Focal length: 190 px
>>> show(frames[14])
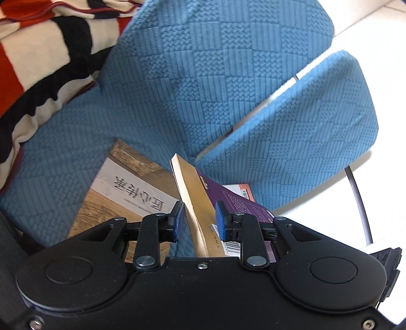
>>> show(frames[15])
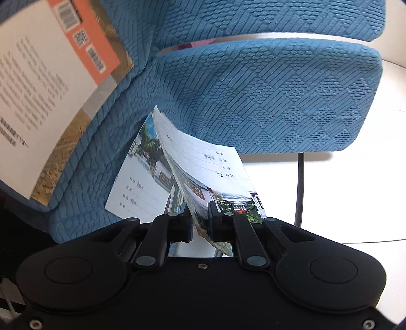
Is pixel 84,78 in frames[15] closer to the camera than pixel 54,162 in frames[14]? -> Yes.
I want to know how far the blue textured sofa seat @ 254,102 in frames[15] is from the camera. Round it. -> Roughly 43 centimetres.
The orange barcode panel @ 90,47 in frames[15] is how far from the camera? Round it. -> Roughly 17 centimetres.
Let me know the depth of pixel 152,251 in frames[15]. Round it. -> Roughly 6 centimetres.
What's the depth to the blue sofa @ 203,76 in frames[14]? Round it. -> Roughly 40 centimetres.
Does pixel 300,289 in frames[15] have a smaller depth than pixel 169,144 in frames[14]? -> Yes.
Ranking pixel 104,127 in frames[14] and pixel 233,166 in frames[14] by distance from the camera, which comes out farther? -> Pixel 233,166 in frames[14].
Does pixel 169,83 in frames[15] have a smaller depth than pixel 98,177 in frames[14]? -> No.
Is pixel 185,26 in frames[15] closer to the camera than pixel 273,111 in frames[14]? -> Yes.
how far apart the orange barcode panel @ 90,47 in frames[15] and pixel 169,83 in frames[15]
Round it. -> Roughly 24 centimetres.
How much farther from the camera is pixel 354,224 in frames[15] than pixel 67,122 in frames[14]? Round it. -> 13 centimetres.
